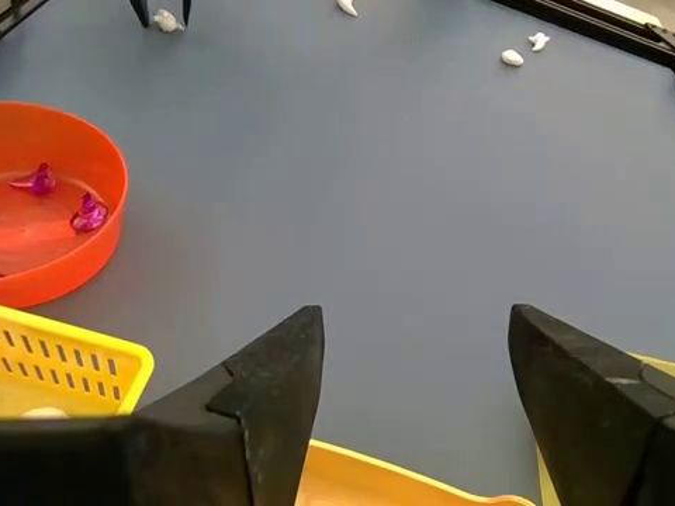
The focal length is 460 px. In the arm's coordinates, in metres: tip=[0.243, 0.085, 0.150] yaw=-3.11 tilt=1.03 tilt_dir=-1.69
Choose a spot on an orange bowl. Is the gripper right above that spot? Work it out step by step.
Orange bowl: pixel (26, 211)
Going straight down, the gripper lands at: (331, 455)
Offset right in the image ≈ -0.185 m
Offset up in the image ≈ 0.128 m
Image right, in the arm's axes = (cos(yaw), sin(yaw)) = (cos(-3.11), sin(-3.11)) = (-1.000, -0.032)
Image up, in the arm's axes = (-sin(yaw), cos(yaw)) = (0.032, -1.000)
Move = offset right × image right + offset up × image up = -0.185 × (-1.000, -0.032) + 0.128 × (0.032, -1.000) = (0.189, -0.122) m
Target = tip + move = (0.243, 0.085) + (0.189, -0.122) = (0.432, -0.037) m
Length of the move = √(0.189² + (-0.122)²) = 0.225 m
Lined up (within 0.02 m)? 0.225 ≥ 0.02, so no
